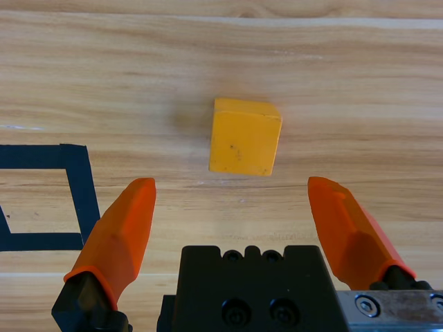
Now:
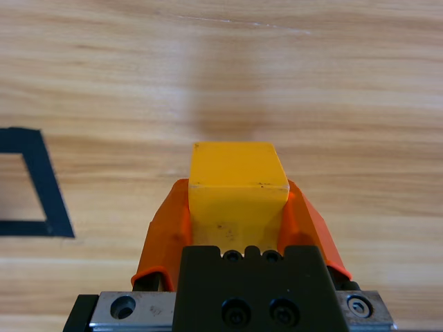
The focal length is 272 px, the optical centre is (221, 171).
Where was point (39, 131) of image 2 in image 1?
[85, 146]
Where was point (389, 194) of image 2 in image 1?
[400, 199]
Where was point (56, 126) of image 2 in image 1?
[100, 143]
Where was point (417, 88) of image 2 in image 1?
[416, 102]
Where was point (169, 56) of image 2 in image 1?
[202, 79]
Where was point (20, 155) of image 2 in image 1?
[63, 170]
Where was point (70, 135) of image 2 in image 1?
[112, 150]
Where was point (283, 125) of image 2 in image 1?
[301, 137]
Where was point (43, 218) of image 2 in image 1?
[79, 231]
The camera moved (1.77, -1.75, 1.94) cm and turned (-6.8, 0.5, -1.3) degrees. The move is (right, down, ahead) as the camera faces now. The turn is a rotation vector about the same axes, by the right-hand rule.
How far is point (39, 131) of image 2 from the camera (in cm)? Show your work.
Match in image 1: (85, 146)
Lens distortion: small
With the camera's turn undone = (85, 146) rotated by (6.8, -0.5, 1.3) degrees = (80, 110)
Shift in x = 80 - 39 = 41 px
Pixels from centre = 80 - 221 = -141 px
Depth = (focal length · move right - pixels from centre · move ahead) / shift = (272 · 1.77 - (-141) · 1.94) / 41 = (481.44 - (-273.54)) / 41 = 754.98 / 41 = 18.4 cm
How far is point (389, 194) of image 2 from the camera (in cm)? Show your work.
Match in image 1: (400, 199)
Lens distortion: small
With the camera's turn undone = (400, 199) rotated by (6.8, -0.5, 1.3) degrees = (395, 171)
Shift in y = 171 - 194 = -23 px
Pixels from centre = 171 - 171 = 0 px
Depth = (focal length · move down - pixels from centre · move ahead) / shift = (272 · (-1.75) - 0 · 1.94) / (-23) = (-476 - 0) / (-23) = -476 / (-23) = 20.7 cm
